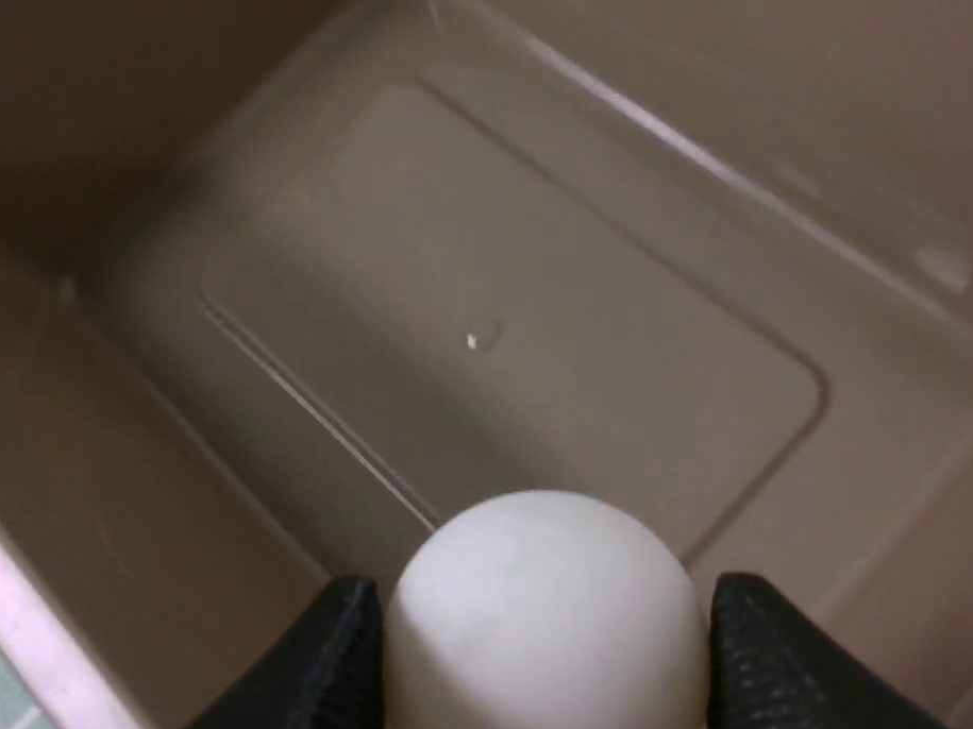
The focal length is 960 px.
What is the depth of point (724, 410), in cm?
25.8
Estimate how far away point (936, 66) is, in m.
0.217
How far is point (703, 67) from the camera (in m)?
0.284
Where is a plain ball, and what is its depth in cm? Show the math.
Pixel: (546, 644)
Edge pixels: (387, 628), (704, 628)
Size in the image = 704 − 387 = 317 px
Actual size ≈ 3.6 cm
Distance from the camera = focal length × actual size ÷ size in the image = 960 × 3.6 ÷ 317 = 10.9 cm
